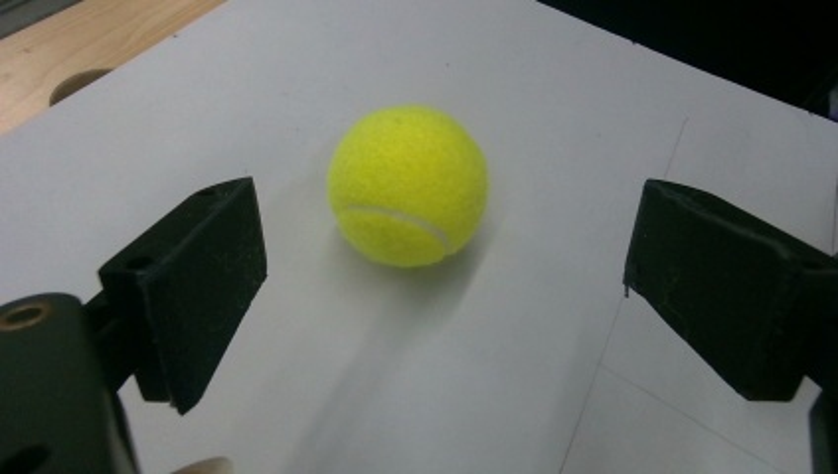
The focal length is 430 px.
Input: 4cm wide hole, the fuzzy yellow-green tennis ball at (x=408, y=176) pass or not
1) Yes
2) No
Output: 2
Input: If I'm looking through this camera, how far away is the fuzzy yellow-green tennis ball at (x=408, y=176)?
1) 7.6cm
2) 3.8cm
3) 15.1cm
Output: 3
